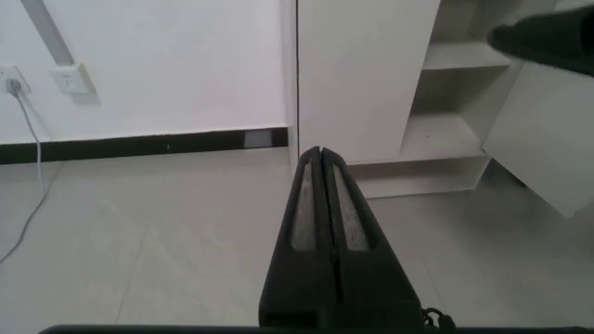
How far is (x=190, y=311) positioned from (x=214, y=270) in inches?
4.00

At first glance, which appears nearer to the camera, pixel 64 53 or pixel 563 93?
pixel 563 93

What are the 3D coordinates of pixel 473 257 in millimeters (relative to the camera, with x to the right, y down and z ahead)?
(447, 214, 747)

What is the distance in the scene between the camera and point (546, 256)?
749 millimetres

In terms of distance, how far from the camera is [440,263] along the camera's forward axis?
73.5 centimetres

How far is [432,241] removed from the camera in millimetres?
782

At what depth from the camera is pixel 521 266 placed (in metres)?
0.73

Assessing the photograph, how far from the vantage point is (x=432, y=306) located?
65.4cm

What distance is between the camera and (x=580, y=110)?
1.865 feet

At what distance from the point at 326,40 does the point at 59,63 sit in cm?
72.9

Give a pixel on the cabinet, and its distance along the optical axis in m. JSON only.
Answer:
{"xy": [367, 74], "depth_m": 0.621}

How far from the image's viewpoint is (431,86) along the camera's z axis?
95.0 centimetres

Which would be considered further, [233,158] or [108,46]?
[233,158]

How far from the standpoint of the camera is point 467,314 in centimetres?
64.4

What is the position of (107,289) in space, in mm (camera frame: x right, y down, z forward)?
(-430, 268, 683)

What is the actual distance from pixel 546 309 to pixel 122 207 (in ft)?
3.54

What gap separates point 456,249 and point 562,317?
23.7 cm
